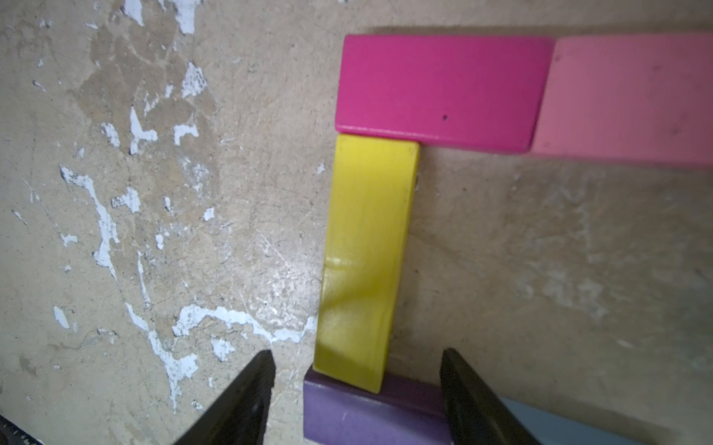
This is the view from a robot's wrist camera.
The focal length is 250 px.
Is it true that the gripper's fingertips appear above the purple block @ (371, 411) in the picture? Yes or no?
yes
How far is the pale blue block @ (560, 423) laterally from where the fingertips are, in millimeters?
right 74 millimeters
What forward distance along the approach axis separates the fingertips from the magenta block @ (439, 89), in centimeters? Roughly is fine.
2 centimeters
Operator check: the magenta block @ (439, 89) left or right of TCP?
right
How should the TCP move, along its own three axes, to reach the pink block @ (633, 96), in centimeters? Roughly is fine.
right 7 centimeters, up 9 centimeters, forward 1 centimeter
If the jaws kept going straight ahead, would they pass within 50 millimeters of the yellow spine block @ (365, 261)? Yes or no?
yes
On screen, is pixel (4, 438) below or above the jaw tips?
below
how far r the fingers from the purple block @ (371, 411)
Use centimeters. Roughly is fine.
2 centimeters
